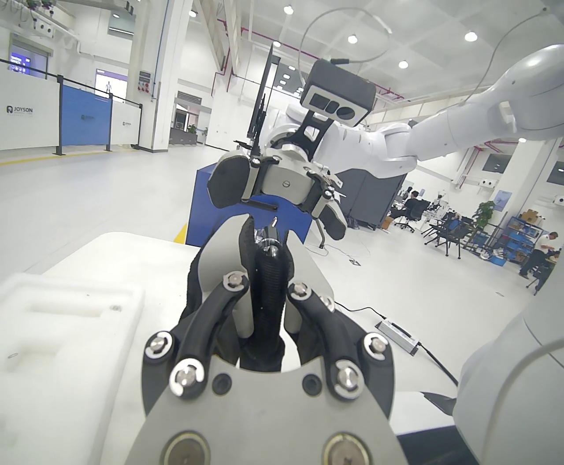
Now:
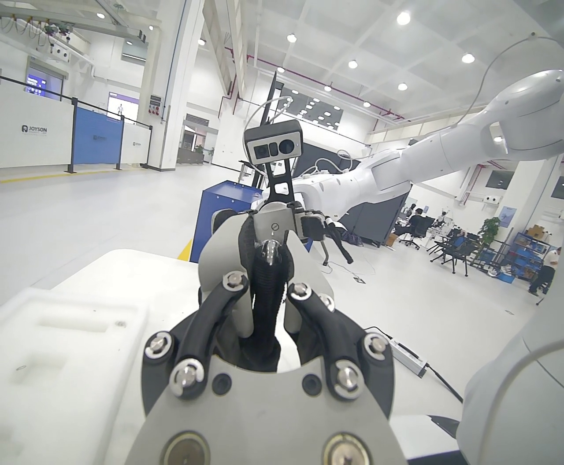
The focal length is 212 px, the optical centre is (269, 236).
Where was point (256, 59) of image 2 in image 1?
[251, 32]
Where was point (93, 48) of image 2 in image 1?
[78, 22]
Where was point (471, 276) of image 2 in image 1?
[463, 259]
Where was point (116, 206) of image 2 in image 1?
[108, 189]
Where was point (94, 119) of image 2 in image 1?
[81, 98]
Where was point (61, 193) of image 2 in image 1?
[50, 176]
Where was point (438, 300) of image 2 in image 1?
[431, 281]
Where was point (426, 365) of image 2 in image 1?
[418, 344]
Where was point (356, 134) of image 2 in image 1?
hidden
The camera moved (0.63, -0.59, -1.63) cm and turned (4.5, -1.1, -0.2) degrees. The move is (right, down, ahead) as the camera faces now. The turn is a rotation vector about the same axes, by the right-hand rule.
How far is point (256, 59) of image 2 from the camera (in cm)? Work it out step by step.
Same point in image 1: (251, 32)
Lens distortion: too large to triangulate
Depth by eye ≈ 651.2 cm
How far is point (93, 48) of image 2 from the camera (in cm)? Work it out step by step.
Same point in image 1: (78, 22)
Lens distortion: too large to triangulate
Depth by eye ≈ 461.6 cm
